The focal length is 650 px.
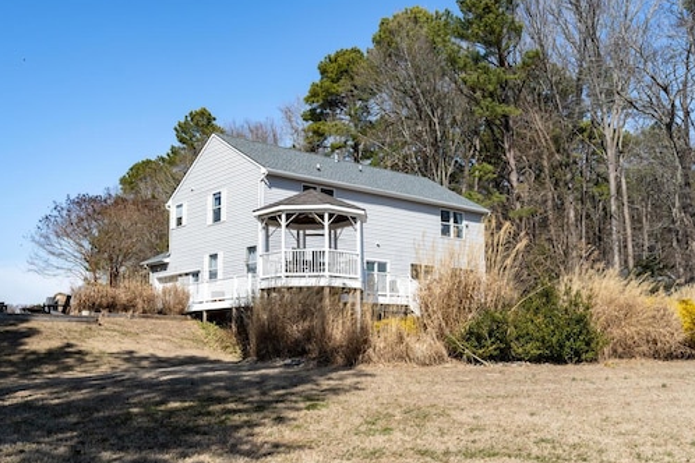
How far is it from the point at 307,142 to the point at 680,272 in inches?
828

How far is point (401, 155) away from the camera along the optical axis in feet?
117

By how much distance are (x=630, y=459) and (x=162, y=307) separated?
1876 cm

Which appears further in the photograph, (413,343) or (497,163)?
(497,163)

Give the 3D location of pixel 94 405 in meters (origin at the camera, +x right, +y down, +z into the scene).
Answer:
(-2.82, 1.93, 7.08)

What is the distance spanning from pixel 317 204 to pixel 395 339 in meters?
8.73

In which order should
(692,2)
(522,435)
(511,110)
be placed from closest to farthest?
(522,435) → (692,2) → (511,110)

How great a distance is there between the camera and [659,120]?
23.7 metres

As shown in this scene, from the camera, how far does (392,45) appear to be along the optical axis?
35.4m

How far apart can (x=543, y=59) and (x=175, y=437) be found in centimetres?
2997

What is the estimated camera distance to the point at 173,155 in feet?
141

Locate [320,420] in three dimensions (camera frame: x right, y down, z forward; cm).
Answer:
(-27, 188, 638)

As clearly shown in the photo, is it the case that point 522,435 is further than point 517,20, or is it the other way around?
point 517,20

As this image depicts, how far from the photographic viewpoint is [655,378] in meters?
9.63

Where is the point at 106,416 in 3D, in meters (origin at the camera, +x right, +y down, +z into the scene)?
(-2.48, 1.90, 6.54)

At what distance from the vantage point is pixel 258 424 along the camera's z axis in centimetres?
620

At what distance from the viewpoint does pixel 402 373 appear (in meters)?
9.45

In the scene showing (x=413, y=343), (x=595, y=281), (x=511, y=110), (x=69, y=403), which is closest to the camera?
(x=69, y=403)

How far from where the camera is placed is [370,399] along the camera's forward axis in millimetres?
7329

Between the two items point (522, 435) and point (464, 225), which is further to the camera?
point (464, 225)

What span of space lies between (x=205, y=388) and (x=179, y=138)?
37491 mm

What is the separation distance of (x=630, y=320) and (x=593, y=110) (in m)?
18.5

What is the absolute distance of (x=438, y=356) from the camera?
418 inches
